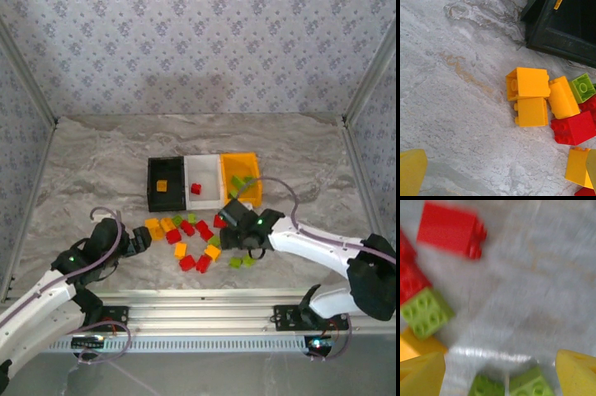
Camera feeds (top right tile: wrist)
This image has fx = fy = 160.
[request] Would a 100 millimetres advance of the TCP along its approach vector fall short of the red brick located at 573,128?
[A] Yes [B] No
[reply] [B]
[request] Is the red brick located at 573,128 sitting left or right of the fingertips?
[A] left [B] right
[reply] [B]
